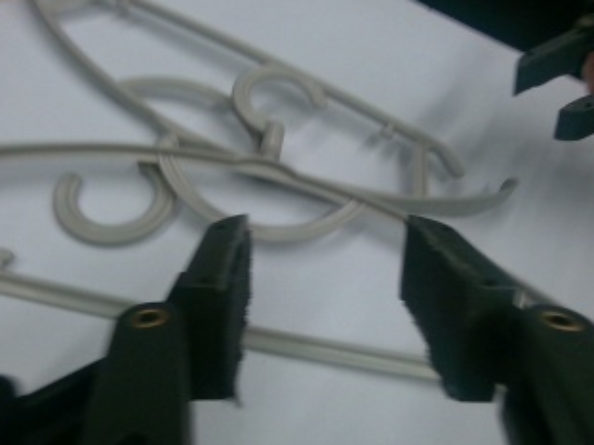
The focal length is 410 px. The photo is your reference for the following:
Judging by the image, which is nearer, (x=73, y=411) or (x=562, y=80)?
(x=73, y=411)

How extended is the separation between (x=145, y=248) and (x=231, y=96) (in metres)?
0.132

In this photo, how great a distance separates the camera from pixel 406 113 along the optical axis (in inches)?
13.42

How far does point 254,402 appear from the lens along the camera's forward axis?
0.626 feet

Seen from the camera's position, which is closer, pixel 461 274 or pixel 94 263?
pixel 461 274

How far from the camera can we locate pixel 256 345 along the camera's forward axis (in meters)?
0.206

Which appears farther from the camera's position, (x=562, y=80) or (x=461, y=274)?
(x=562, y=80)

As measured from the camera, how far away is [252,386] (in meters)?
0.194

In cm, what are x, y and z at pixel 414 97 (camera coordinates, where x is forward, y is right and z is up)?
(35.5, 10.0, 10.7)

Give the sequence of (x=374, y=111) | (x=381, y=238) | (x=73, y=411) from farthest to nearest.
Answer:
(x=374, y=111) > (x=381, y=238) > (x=73, y=411)

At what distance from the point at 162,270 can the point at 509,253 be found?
221mm

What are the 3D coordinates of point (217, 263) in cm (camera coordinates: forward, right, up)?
(8.1, -1.6, -0.8)

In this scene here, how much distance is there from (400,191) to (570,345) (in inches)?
9.17

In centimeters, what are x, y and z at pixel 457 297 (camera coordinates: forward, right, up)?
(7.7, 3.0, -1.4)

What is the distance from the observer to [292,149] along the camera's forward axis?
29.0 cm

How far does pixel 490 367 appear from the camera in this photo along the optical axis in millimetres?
75

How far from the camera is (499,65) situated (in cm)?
41.8

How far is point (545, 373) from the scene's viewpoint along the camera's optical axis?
2.31 inches

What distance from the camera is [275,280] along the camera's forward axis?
9.03 inches

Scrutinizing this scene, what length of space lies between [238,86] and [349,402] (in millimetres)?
222

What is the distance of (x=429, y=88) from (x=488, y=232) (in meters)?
0.153

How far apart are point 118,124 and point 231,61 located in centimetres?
11.1

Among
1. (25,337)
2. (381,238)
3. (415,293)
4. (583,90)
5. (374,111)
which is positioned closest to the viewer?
(415,293)
